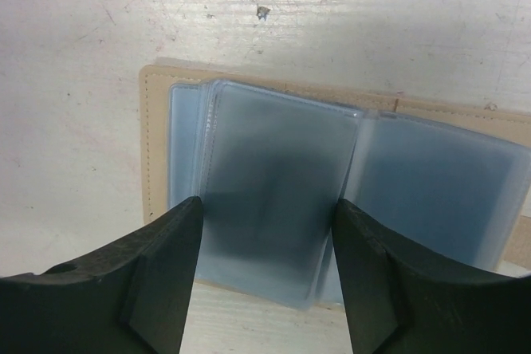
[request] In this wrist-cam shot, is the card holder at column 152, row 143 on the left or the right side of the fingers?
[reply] left
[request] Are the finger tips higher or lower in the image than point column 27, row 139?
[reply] lower
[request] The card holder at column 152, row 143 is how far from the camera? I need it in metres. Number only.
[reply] 0.155
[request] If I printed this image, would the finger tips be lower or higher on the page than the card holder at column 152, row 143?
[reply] lower
